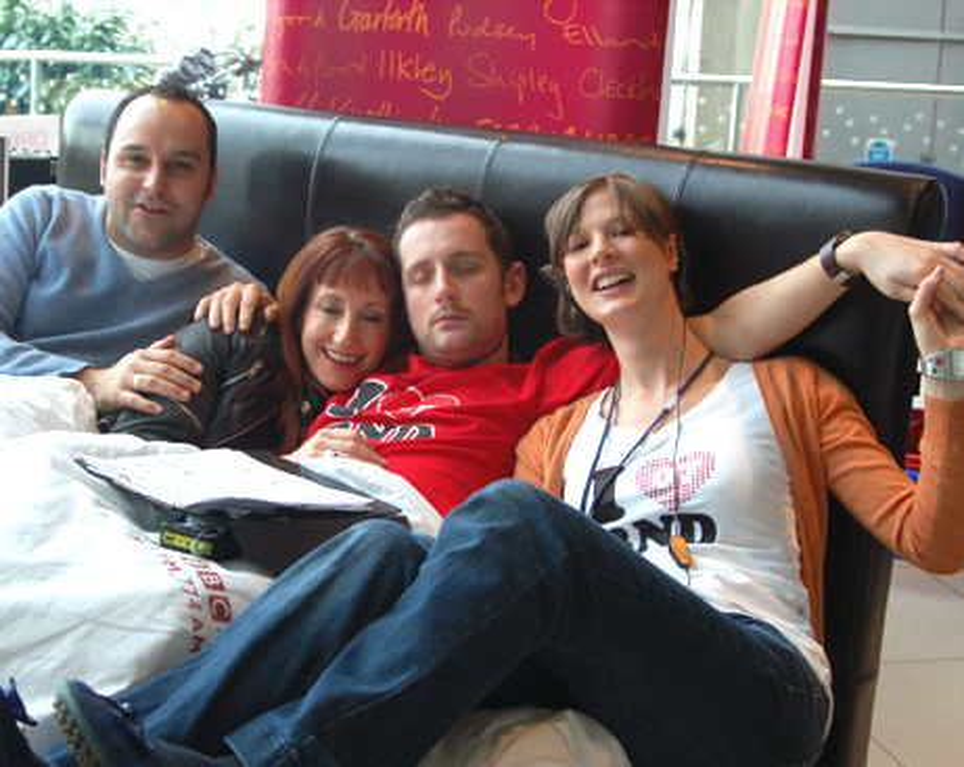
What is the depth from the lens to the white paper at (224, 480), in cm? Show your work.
Edge pixels: (78, 460), (372, 501)
Physical size across the view ~ 38.4 cm
Size in pixels = sqrt((372 - 78)**2 + (501 - 460)**2) = 297 px
Focal length ~ 1160 px
Distance from the camera = focal length * physical size / size in pixels = 1160 * 38.4 / 297 = 150.0 cm
